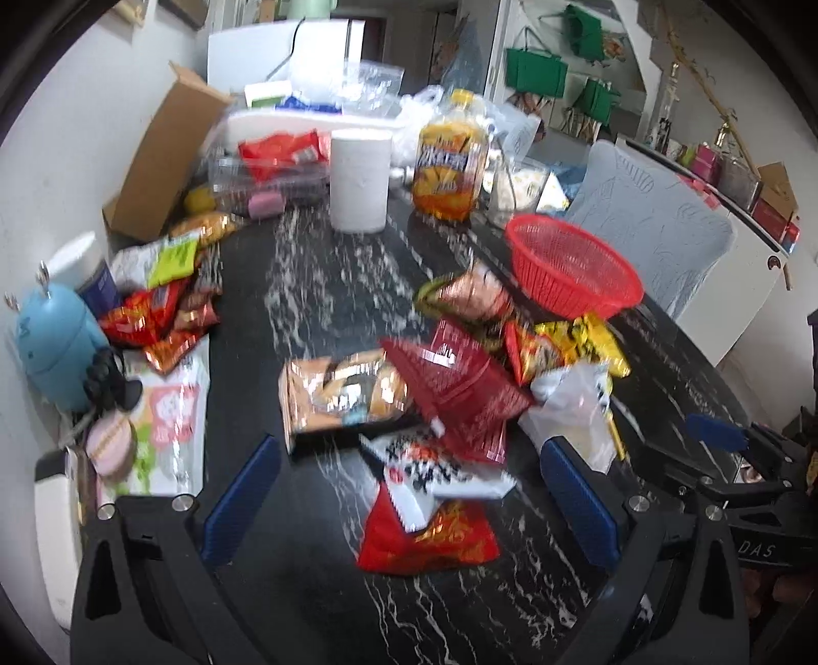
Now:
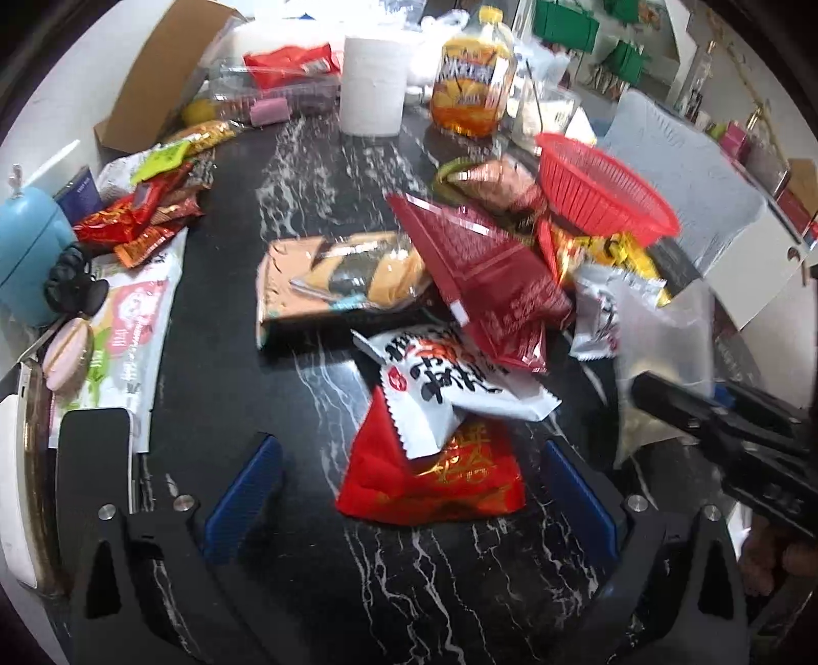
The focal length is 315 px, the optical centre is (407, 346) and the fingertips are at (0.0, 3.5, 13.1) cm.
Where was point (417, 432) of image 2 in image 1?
[411, 513]
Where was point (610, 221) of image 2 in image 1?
[573, 304]
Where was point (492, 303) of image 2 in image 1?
[461, 417]
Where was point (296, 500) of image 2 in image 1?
[328, 561]
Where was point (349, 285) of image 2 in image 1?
[354, 401]
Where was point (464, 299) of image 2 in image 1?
[441, 416]
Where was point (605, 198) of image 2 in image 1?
[568, 285]
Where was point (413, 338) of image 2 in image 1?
[405, 442]
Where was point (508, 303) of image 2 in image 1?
[473, 417]
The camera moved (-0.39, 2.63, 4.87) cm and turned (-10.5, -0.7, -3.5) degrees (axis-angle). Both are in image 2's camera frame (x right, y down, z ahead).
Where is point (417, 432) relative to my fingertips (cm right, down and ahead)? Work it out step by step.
Same point in image 1: (411, 513)
Lens distortion: too large to triangulate
Depth ≈ 9.9 cm
Right of the camera = (x − centre x) × depth ÷ focal length = (417 − 407) × 9.9 ÷ 315 = 0.3 cm
Down from the camera = (y − centre y) × depth ÷ focal length = (432 − 346) × 9.9 ÷ 315 = 2.7 cm
From the fingertips = (right, down, depth) − fingertips = (0.3, 2.7, 9.9) − (0.0, 3.5, 13.1) = (0.3, -0.8, -3.2) cm
If I closed now, would that point be between the fingertips? maybe
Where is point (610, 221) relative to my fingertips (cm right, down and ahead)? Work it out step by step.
Same point in image 1: (573, 304)
Lens distortion: too large to triangulate
Depth ≈ 21.4 cm
Right of the camera ≈ 17.4 cm
Down from the camera ≈ -10.7 cm
From the fingertips = (right, down, depth) − fingertips = (17.4, -10.7, 21.4) − (0.0, 3.5, 13.1) = (17.4, -14.2, 8.3) cm
If I closed now, would that point be between the fingertips? no
